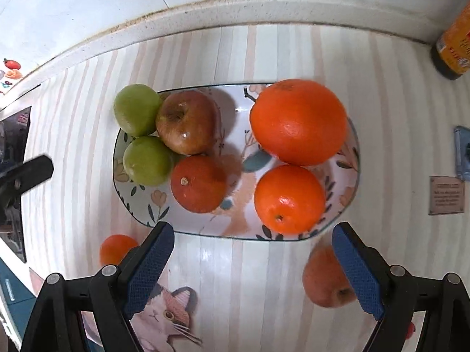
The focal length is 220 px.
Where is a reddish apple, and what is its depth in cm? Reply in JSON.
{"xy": [325, 283], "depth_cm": 16.0}
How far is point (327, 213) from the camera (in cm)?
19.8
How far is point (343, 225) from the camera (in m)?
0.104
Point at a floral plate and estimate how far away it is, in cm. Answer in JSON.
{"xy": [353, 150], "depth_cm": 19.9}
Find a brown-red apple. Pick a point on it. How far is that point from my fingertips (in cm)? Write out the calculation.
Where the fingertips would meet: at (254, 225), depth: about 12.9 cm
Brown-red apple: at (187, 121), depth: about 18.6 cm
Forward = object depth - fingertip depth = 18.6 - 12.9 = 5.7 cm
Right of the fingertips: about -5.7 cm
Down from the fingertips: about -7.4 cm
Distance = sqrt(forward^2 + right^2 + down^2) = sqrt(5.7^2 + (-5.7)^2 + (-7.4)^2) = 10.9 cm
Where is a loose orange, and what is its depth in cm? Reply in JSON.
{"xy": [115, 249], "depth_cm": 20.3}
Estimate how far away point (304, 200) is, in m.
0.167
